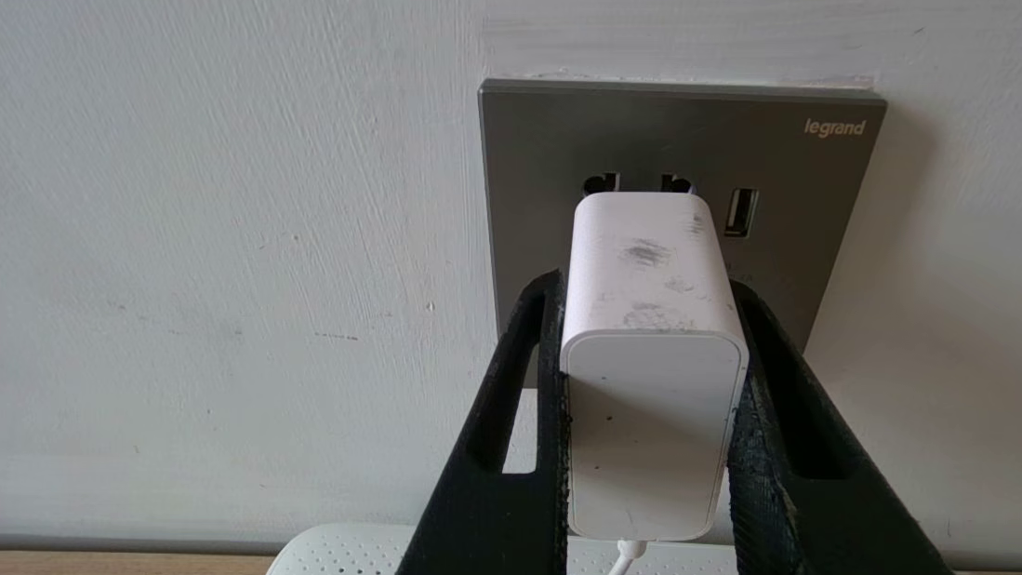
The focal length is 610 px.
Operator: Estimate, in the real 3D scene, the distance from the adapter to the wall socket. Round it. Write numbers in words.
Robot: Six centimetres.
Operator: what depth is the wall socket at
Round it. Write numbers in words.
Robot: Thirteen centimetres.
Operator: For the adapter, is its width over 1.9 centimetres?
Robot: Yes.
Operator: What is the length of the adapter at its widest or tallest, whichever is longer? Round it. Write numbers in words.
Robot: Seven centimetres.
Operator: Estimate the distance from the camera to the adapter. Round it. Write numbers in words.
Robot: Ten centimetres.
